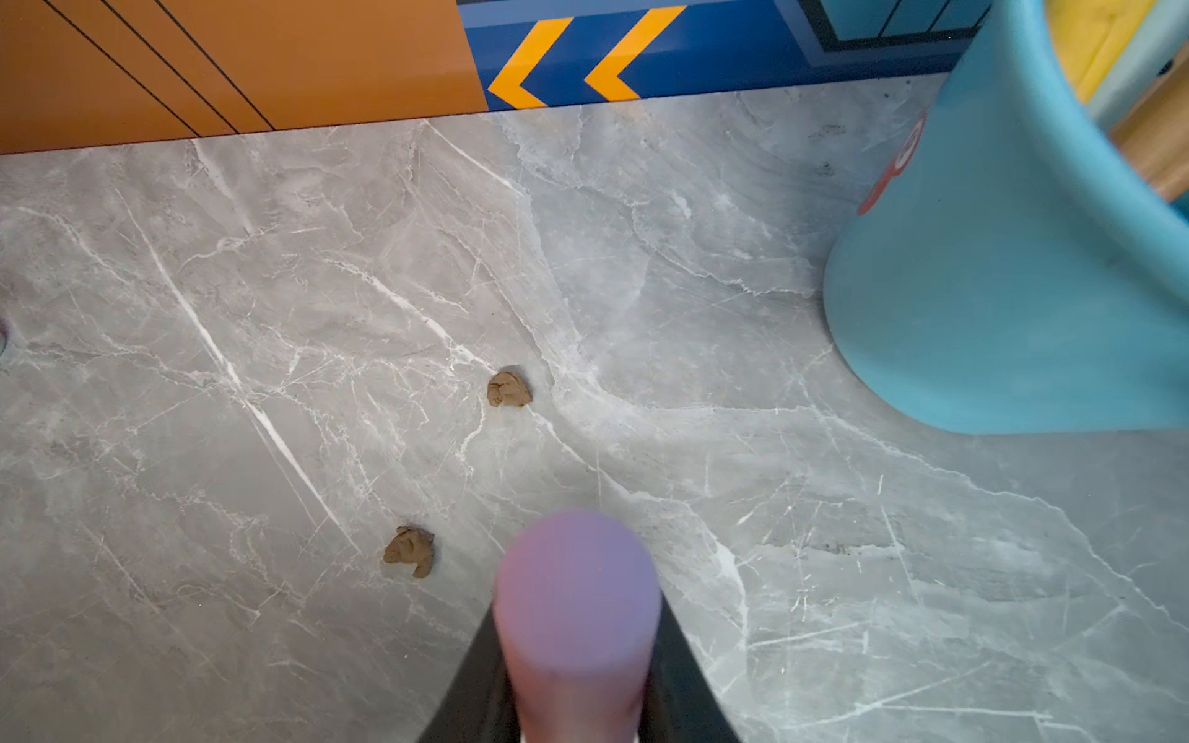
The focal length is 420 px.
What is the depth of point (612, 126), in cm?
34.1
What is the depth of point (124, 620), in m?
0.266
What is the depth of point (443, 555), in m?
0.263
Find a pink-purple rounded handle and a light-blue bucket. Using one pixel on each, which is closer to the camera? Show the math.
Pink-purple rounded handle: at (604, 602), depth ~ 6.2 cm
Light-blue bucket: at (1009, 272), depth ~ 14.8 cm
Compare the depths: 6.2 < 14.8
Closer to the camera: pink-purple rounded handle
